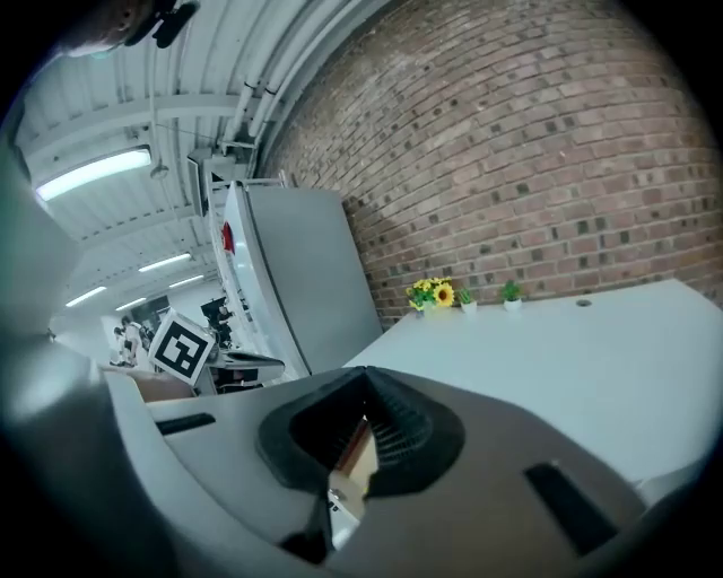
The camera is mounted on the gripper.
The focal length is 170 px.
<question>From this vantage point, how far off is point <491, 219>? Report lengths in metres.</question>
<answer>0.508</answer>
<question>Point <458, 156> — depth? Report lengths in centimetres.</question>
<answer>50.0</answer>
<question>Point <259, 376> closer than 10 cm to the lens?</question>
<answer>no</answer>
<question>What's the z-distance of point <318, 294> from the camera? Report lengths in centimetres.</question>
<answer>71.6</answer>
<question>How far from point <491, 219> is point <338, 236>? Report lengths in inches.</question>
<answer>26.6</answer>
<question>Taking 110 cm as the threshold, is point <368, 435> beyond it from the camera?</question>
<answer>no</answer>
